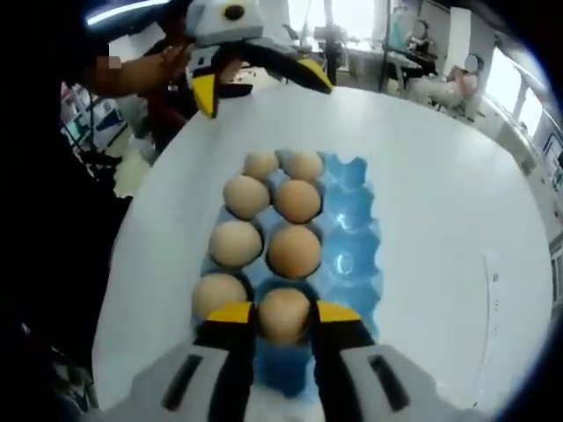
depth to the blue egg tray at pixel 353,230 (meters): 0.156
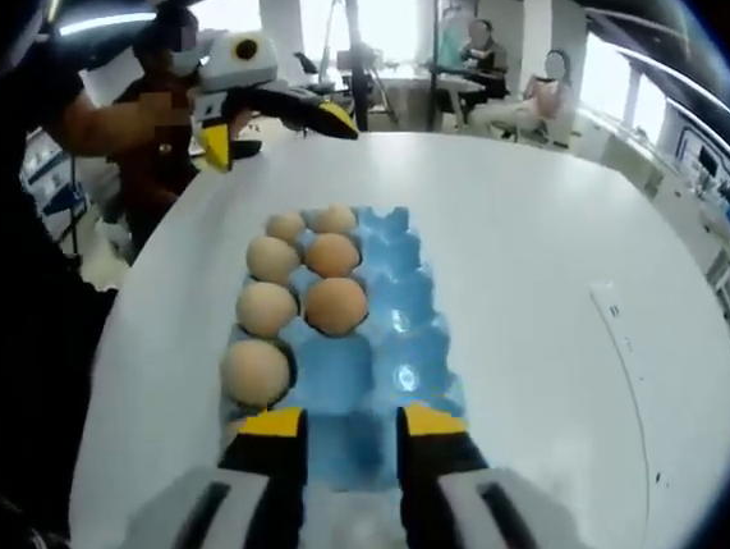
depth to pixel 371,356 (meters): 0.155
